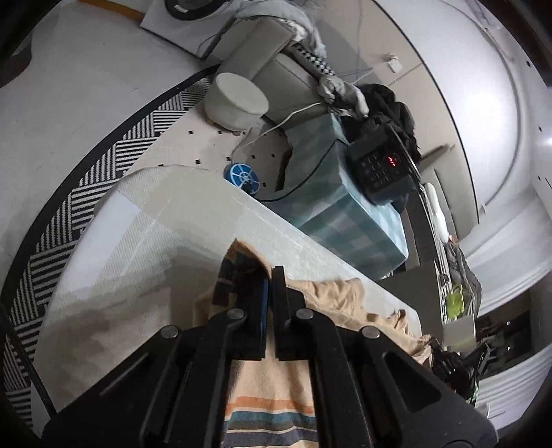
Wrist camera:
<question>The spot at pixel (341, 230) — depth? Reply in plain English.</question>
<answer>The distance from the camera to the spot at pixel (341, 230) is 82.6 cm.</answer>
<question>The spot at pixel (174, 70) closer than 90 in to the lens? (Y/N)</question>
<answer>Y</answer>
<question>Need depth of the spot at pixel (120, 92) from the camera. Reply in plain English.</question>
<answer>The estimated depth of the spot at pixel (120, 92) from the camera is 67.6 cm.</answer>
